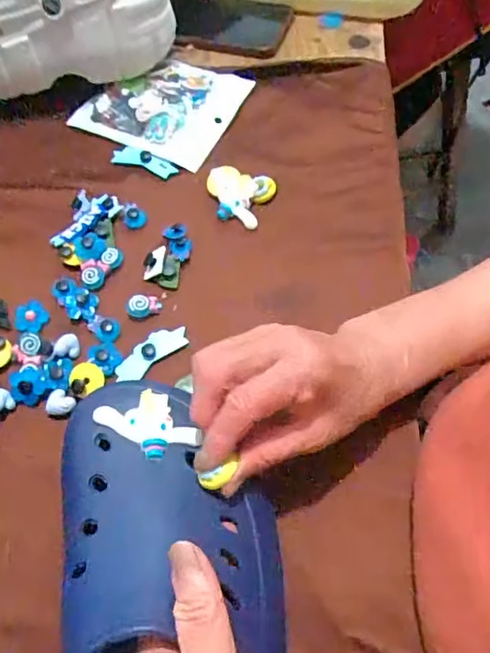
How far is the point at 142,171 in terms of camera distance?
0.489m

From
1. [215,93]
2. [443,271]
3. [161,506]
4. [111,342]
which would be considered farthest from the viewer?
[443,271]

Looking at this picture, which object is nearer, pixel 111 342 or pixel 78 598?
pixel 78 598

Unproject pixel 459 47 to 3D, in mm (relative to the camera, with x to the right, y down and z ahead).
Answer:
(309, -404, 811)

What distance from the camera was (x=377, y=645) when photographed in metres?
0.306

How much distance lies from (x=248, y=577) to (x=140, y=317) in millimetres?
205

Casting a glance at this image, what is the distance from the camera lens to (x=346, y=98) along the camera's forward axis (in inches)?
20.40

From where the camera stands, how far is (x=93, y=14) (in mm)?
471

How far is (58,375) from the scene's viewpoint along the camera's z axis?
39.0cm

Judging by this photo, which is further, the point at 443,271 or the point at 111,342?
the point at 443,271

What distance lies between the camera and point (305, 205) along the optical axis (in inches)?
18.22

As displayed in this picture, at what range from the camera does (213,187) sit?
18.43 inches

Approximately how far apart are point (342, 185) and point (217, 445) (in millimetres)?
276

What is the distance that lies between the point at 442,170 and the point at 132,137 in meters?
0.819

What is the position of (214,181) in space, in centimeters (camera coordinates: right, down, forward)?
(-2.6, -12.3, 46.7)

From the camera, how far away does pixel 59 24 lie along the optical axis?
0.474 m

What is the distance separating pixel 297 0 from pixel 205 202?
0.884ft

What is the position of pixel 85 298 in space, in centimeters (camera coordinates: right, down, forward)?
(-12.1, -2.2, 41.5)

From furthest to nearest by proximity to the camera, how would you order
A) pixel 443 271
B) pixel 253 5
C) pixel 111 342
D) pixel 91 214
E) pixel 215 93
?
pixel 443 271
pixel 253 5
pixel 215 93
pixel 91 214
pixel 111 342

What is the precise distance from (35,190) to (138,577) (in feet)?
1.152

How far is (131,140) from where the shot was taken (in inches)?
19.83

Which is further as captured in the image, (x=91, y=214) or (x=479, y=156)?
(x=479, y=156)

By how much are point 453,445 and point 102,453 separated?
0.187 meters
